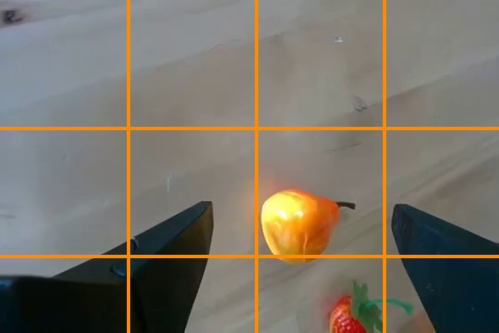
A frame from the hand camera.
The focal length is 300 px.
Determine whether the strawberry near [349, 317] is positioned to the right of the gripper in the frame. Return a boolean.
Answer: True
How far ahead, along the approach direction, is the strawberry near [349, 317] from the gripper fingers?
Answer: 2.3 centimeters
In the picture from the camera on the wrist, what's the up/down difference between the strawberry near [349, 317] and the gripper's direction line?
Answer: 7.0 centimeters down
